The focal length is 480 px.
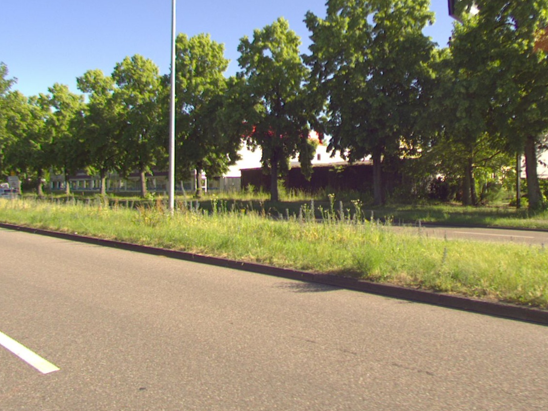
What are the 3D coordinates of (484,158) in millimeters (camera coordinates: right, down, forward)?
(15947, -3464, 35132)

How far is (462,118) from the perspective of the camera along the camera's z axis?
22162mm

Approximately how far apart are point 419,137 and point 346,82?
6.87 m

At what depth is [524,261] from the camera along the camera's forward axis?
24.3 feet

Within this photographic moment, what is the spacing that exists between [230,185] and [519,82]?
1488 inches

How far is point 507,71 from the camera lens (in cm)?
2227

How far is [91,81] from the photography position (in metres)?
58.7

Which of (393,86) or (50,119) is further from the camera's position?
(50,119)

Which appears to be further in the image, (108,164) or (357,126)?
(108,164)

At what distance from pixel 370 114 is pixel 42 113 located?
171 ft

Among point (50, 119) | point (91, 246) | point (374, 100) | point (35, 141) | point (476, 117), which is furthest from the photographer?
point (35, 141)

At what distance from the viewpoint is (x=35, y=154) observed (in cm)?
6419

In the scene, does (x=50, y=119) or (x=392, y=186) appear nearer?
(x=392, y=186)

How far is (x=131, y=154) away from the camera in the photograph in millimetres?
52980

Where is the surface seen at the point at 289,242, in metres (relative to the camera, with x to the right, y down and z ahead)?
(0.34, 0.75, 10.10)

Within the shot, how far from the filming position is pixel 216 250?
32.1 feet

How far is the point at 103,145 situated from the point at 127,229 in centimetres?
4050

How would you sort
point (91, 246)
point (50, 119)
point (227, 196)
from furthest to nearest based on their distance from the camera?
1. point (50, 119)
2. point (227, 196)
3. point (91, 246)

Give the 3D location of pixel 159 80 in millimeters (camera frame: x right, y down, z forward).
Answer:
(-12132, -12998, 51682)

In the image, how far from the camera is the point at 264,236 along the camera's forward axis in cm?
1051

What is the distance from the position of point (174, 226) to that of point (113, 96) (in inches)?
1594

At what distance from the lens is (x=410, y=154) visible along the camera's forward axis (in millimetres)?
33828

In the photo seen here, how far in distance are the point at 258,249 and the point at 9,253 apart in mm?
6026
